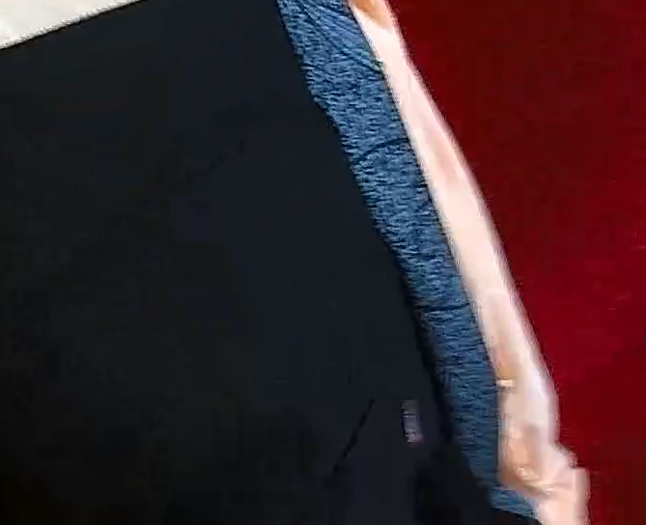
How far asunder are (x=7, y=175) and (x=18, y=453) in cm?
5.9

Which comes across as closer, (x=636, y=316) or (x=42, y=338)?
(x=42, y=338)

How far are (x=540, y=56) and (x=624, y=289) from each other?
124 millimetres

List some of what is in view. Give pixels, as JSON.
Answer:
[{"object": "grey-blue waistband", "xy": [387, 165]}]

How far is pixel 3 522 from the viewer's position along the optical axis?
0.101m

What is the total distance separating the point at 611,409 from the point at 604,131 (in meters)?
0.161

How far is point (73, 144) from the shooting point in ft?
0.410

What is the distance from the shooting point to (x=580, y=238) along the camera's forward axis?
27.3cm

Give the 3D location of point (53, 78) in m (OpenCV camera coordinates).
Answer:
(-0.063, -0.045, 0.126)

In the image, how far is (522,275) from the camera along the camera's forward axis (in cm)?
28.9

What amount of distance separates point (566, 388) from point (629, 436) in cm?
5.9

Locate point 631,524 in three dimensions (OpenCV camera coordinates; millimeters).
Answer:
(226, 173, 346)

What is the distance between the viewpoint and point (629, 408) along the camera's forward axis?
1.013ft

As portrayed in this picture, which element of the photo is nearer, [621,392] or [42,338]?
[42,338]

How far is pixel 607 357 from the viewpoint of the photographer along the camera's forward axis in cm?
30.0

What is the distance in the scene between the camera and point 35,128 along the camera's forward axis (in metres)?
0.119

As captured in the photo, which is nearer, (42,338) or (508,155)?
(42,338)

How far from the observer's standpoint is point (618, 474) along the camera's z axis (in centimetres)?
33.0
